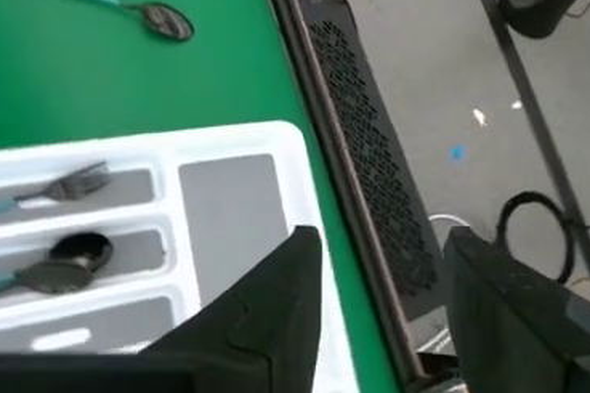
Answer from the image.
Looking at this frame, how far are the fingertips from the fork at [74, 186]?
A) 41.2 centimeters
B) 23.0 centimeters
A)
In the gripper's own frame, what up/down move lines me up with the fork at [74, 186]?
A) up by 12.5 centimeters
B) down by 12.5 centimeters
B)
